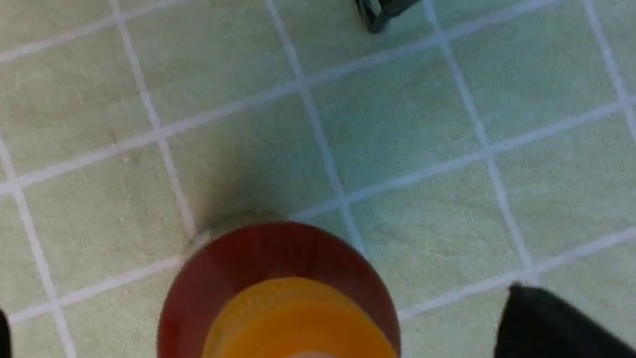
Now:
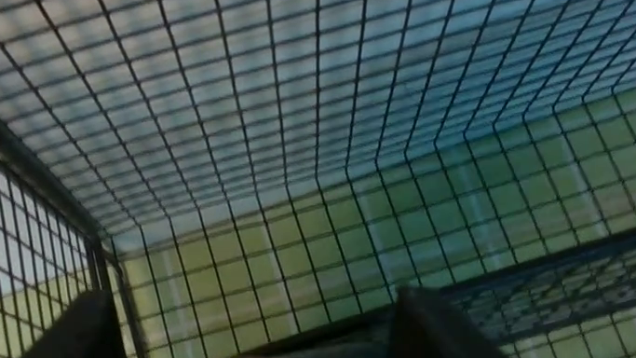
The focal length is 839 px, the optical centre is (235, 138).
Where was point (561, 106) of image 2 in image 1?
out of view
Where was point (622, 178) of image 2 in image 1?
out of view
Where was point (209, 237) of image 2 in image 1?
out of view
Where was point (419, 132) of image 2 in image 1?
out of view
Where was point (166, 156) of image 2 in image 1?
out of view
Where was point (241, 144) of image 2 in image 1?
out of view
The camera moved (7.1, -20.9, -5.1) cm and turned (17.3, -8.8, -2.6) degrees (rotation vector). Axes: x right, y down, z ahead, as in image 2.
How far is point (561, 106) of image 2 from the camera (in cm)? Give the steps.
In image 1: out of view, so can't triangulate
Depth by eye ~ 38.9 cm
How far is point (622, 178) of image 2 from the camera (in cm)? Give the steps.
In image 1: out of view, so can't triangulate
Depth by eye ~ 38.0 cm
